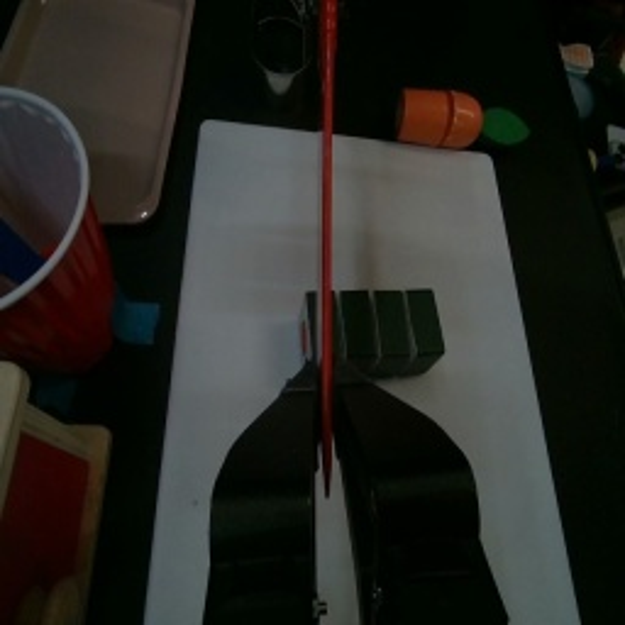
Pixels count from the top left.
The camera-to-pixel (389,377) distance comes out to 26.9cm.
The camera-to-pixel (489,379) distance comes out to 28.3cm.
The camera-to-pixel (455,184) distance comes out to 33.8cm.
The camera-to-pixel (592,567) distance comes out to 24.9cm.
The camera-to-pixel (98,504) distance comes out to 22.2cm.
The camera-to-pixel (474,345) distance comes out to 29.0cm.
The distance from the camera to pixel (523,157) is 35.9cm.
